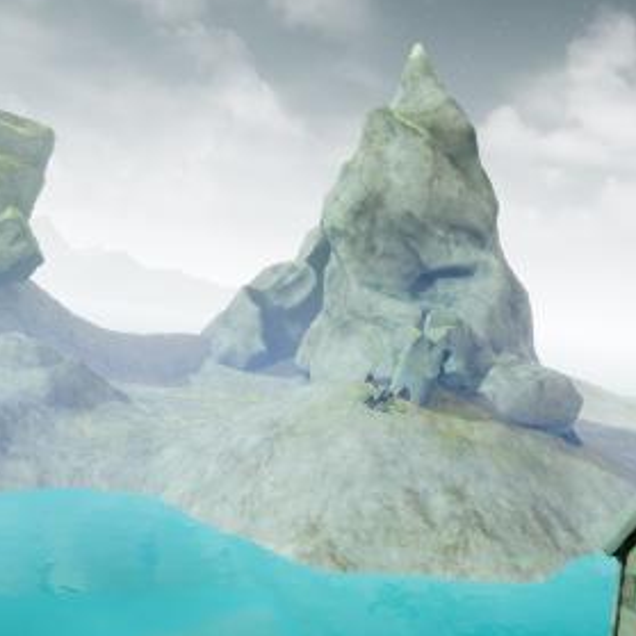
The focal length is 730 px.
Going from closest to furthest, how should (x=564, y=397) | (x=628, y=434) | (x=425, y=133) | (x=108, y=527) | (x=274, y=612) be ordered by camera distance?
(x=274, y=612) → (x=108, y=527) → (x=564, y=397) → (x=425, y=133) → (x=628, y=434)

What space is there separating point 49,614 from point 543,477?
26.6m

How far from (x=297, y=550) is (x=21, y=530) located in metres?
13.8

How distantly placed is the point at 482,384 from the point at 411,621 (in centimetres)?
1813

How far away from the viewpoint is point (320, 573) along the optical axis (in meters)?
32.4

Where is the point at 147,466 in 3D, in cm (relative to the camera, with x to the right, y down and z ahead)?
(-971, 843, 4259)

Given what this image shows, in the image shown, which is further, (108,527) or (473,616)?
(108,527)

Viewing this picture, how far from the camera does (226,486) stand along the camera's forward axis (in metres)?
38.6

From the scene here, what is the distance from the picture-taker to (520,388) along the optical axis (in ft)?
150

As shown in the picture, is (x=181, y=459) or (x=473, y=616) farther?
(x=181, y=459)

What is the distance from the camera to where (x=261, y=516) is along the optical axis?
36.2 m

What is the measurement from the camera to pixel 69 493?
133ft

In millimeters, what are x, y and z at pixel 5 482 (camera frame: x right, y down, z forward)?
(-16256, 8528, 39229)

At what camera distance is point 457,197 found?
177ft

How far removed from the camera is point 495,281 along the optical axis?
171 feet

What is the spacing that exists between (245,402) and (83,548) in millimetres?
25955

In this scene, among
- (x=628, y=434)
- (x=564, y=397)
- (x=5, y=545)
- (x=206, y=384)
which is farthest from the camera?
(x=206, y=384)

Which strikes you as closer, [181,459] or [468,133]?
[181,459]

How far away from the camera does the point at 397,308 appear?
50.2 metres

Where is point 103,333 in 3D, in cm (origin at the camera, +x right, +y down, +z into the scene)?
(-2037, 143, 7087)

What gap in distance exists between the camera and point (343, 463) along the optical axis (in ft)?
122

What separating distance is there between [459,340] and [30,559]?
26.9 meters

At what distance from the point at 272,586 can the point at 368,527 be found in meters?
5.30
